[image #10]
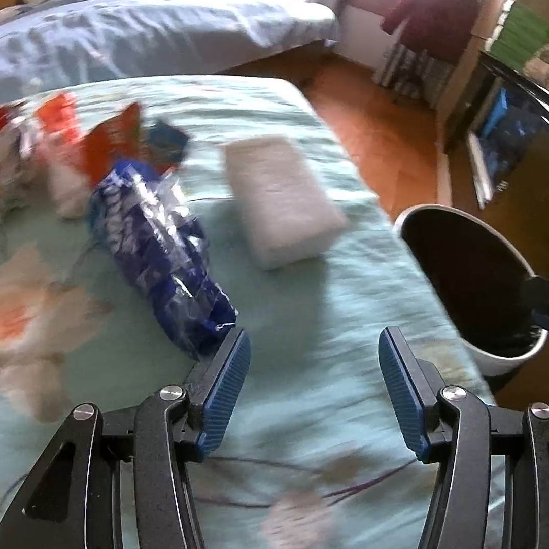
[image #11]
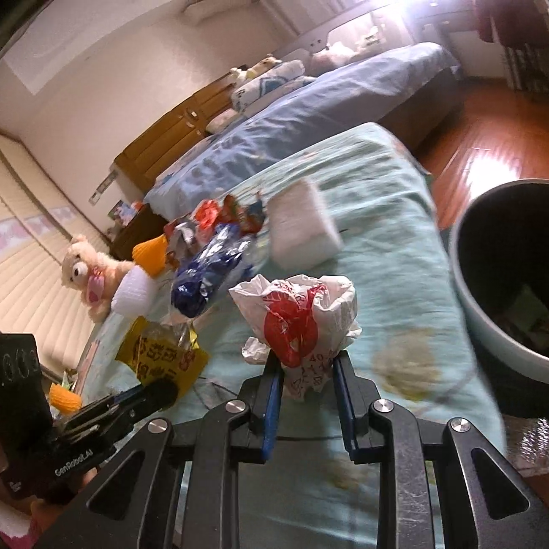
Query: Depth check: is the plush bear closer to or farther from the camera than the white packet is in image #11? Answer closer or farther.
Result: farther
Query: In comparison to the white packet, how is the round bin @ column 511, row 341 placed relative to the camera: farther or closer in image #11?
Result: closer
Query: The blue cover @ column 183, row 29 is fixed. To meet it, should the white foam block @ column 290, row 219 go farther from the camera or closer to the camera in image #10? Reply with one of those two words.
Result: farther
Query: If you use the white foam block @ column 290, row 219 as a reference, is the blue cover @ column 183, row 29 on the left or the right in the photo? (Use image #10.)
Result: left
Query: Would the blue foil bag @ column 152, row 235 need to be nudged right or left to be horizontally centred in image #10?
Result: right
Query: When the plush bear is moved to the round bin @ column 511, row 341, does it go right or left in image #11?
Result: right
